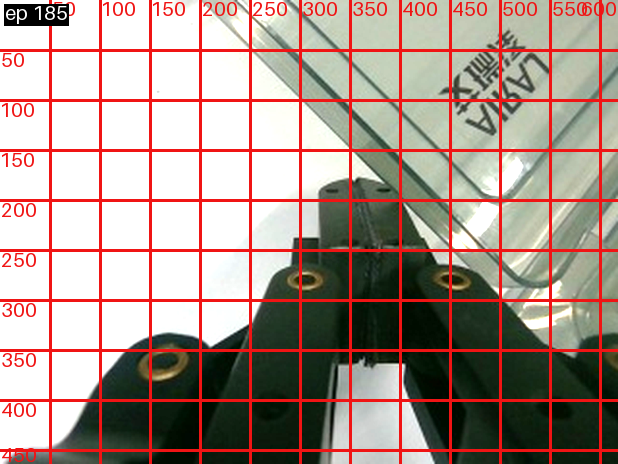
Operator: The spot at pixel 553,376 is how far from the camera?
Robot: 5.4 centimetres.
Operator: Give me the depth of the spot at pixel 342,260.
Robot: 8.1 centimetres.
